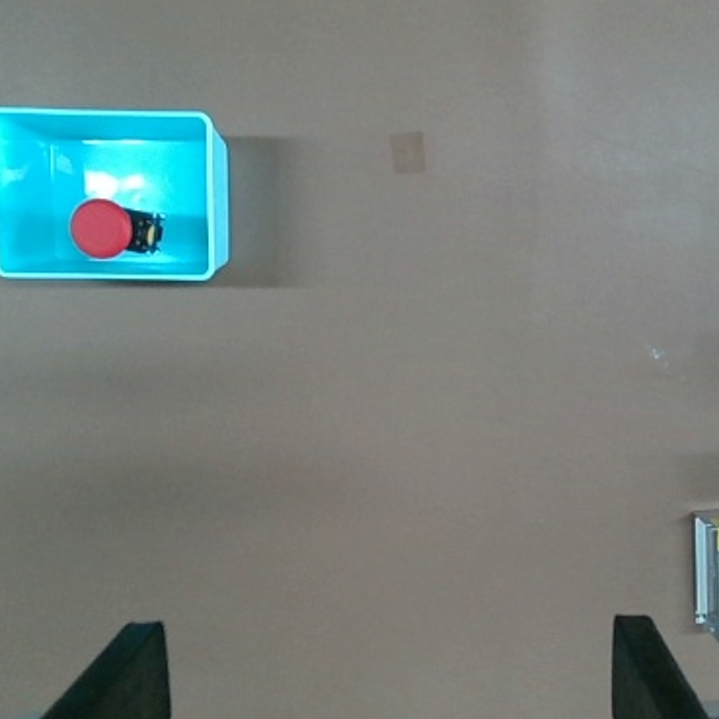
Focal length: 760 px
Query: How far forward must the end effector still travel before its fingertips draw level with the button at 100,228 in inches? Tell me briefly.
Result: About 13.1 in, forward only.
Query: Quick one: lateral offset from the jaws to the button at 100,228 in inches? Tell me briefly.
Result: Close to 8.3 in left.
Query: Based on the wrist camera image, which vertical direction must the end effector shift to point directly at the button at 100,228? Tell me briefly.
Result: Should be up.
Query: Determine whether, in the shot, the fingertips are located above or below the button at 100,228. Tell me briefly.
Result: The fingertips appear below the button at 100,228 in the shot.
